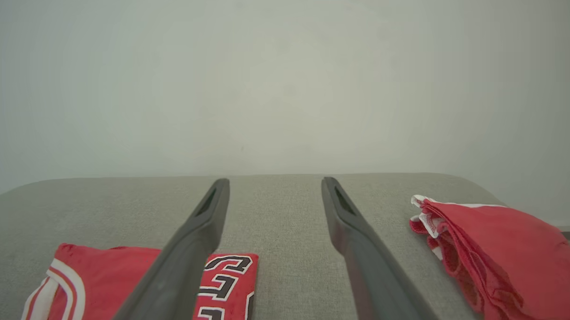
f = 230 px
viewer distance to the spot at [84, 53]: 58.5 centimeters.
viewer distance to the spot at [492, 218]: 24.3 centimeters.
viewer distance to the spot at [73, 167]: 70.2 centimeters.
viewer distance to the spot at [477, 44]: 52.1 centimeters.
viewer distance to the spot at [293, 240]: 28.8 centimeters.
